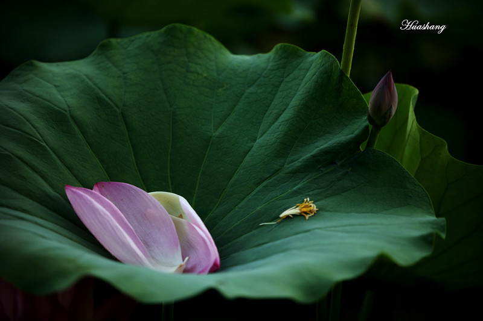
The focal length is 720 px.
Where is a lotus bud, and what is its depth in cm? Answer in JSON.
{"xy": [383, 102], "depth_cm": 65.7}
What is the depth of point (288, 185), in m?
0.685
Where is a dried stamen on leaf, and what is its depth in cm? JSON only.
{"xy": [298, 211], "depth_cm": 64.5}
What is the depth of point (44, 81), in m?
0.746
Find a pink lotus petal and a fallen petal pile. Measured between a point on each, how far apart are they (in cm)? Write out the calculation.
Pink lotus petal: at (145, 220), depth ≈ 62.6 cm
Fallen petal pile: at (146, 227), depth ≈ 62.4 cm
Difference in the image plane ≈ 0.6 cm
Depth difference = 62.6 − 62.4 = 0.2 cm
Straight-line distance = √(difference in the image plane² + depth difference²) = √(0.6² + 0.2²) = 0.6 cm
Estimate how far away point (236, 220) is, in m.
0.678
